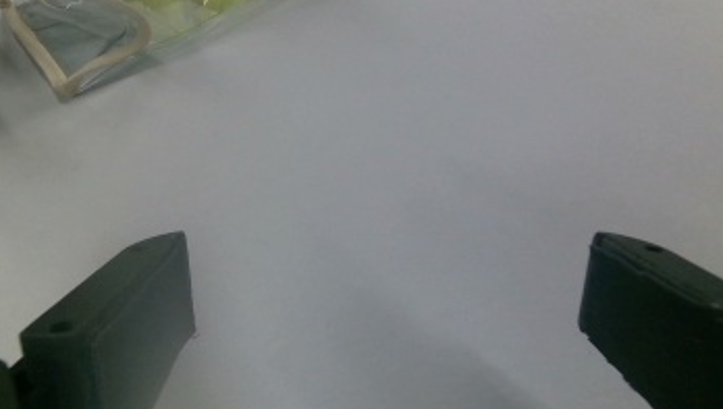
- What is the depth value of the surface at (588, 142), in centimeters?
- 19.6 centimeters
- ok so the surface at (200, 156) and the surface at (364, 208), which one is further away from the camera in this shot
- the surface at (200, 156)
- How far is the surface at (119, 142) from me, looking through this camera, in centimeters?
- 24.3 centimeters
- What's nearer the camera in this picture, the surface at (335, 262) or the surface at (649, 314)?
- the surface at (649, 314)
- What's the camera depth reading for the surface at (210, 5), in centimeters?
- 33.7 centimeters
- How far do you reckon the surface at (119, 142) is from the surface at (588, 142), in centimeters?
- 23.4 centimeters
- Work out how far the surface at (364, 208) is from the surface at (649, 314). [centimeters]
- 12.2 centimeters
